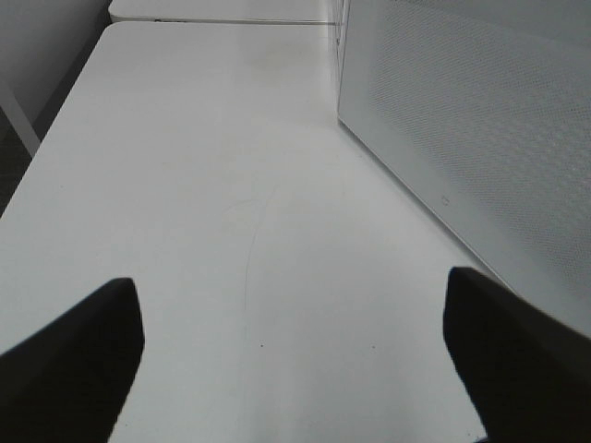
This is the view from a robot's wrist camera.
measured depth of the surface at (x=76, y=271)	16.5 inches
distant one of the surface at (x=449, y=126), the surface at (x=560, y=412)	The surface at (x=449, y=126)
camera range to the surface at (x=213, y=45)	26.5 inches
